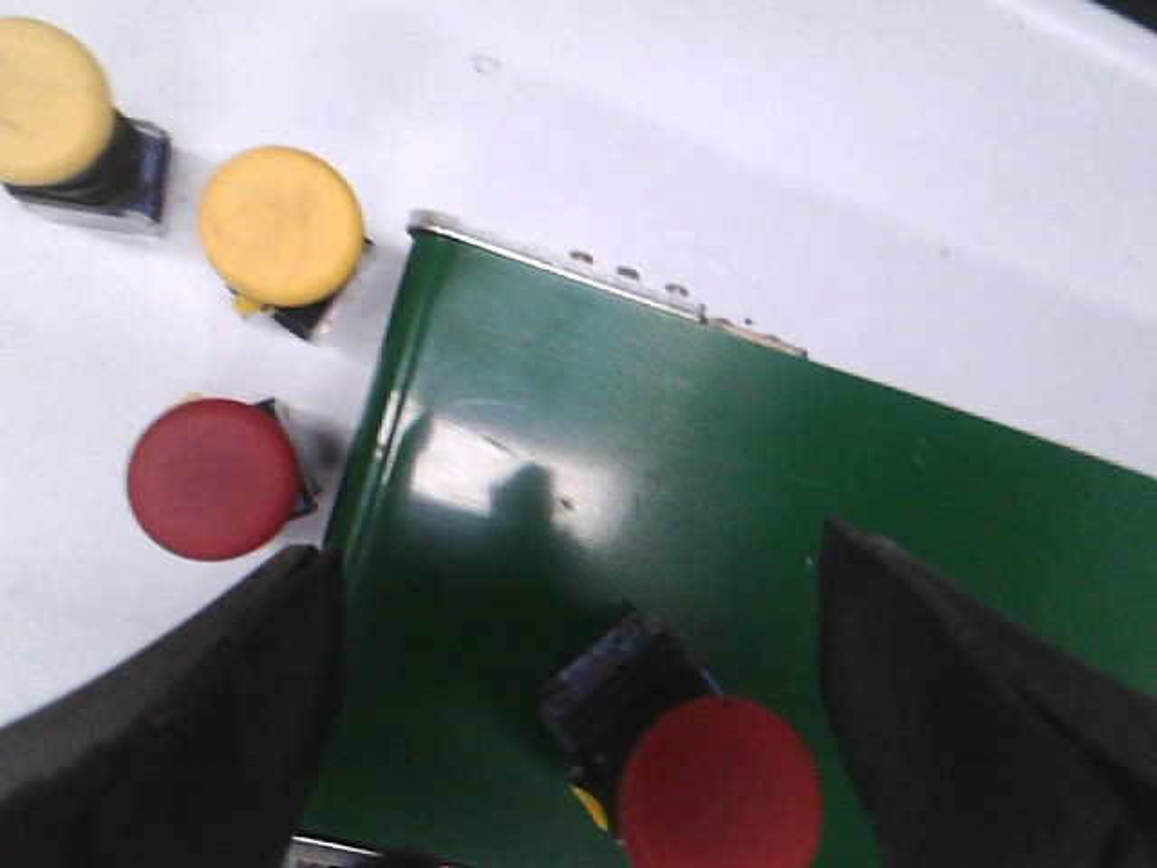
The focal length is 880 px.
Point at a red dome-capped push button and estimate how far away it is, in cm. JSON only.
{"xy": [720, 782], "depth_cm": 11.8}
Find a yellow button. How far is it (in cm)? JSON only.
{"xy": [282, 230], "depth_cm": 21.8}
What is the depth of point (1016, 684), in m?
0.08
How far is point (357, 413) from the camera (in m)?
0.29
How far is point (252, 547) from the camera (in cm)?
21.3
